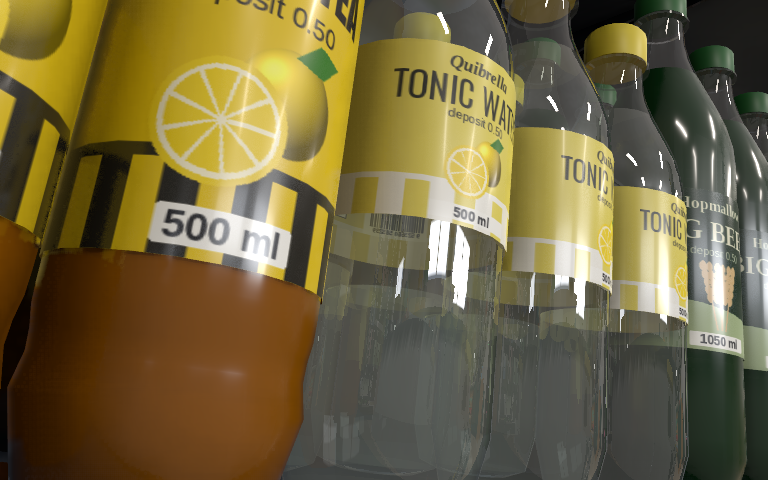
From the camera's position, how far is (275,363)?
0.130m

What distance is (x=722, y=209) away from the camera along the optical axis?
32.5 cm

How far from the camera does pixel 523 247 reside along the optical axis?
0.216m

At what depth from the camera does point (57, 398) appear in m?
0.114

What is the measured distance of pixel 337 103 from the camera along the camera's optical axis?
5.94 inches

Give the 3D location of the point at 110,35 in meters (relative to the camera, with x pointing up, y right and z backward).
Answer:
(0.046, -0.061, -0.139)

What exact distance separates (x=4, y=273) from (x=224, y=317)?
3.8 cm

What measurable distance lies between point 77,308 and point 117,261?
0.012 meters

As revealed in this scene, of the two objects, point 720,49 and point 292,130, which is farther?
point 720,49

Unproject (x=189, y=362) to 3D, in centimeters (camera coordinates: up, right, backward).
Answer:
(-2.3, -3.7, -11.8)

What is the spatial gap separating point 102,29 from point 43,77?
4.0cm

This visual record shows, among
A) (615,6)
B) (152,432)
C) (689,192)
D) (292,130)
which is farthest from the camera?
(615,6)

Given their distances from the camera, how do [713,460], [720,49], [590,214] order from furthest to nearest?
[720,49] → [713,460] → [590,214]

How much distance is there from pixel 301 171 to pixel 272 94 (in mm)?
18

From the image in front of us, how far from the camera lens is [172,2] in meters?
0.134

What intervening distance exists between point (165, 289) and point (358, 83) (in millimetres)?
94

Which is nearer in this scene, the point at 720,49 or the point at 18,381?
the point at 18,381

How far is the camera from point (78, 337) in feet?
0.385

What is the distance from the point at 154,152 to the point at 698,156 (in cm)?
29.8

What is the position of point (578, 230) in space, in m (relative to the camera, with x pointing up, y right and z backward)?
(0.003, 0.069, -0.219)

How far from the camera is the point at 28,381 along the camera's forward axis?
119 mm

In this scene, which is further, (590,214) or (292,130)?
(590,214)

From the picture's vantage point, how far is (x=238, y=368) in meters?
0.123
